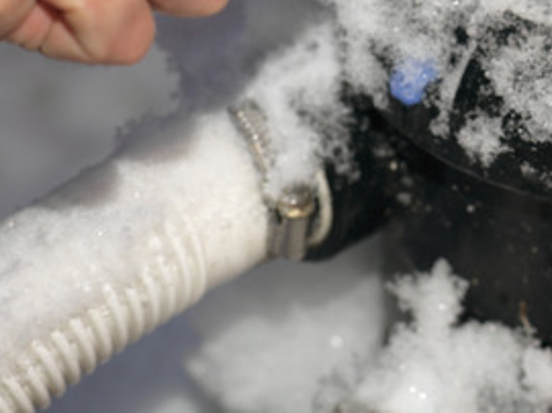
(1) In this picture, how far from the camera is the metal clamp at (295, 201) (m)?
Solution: About 0.507 m from the camera.
